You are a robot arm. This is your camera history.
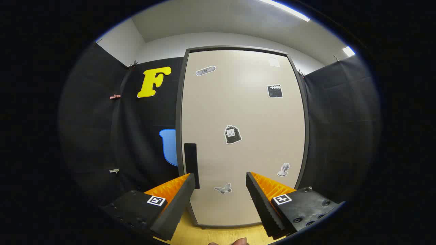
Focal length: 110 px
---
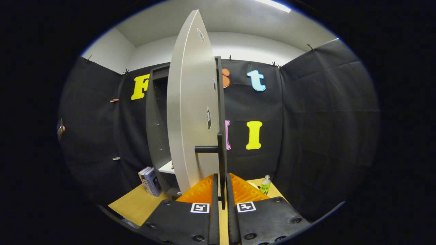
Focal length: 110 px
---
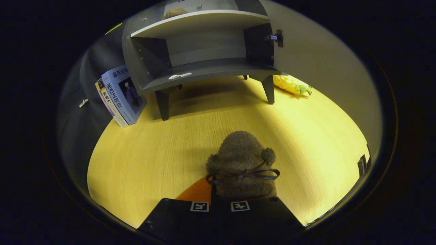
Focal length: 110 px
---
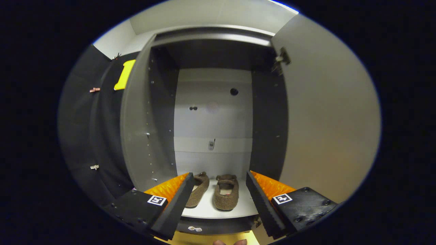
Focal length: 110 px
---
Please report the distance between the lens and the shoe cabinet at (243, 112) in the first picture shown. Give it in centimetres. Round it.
25 centimeters.
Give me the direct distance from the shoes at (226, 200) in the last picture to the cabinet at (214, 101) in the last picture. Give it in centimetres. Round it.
41 centimeters.
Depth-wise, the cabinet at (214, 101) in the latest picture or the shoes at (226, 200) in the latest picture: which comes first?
The shoes.
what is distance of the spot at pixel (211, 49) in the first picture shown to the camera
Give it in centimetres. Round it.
27 centimeters.
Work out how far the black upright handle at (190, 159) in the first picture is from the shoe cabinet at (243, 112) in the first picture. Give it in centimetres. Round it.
18 centimeters.
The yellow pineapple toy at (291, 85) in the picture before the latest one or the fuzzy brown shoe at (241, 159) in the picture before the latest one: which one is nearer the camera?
The fuzzy brown shoe.
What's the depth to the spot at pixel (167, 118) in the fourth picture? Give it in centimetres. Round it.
37 centimeters.
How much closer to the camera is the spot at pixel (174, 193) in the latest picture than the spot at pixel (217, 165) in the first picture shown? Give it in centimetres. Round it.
16 centimeters.
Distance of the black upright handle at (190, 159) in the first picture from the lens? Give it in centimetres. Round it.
26 centimeters.
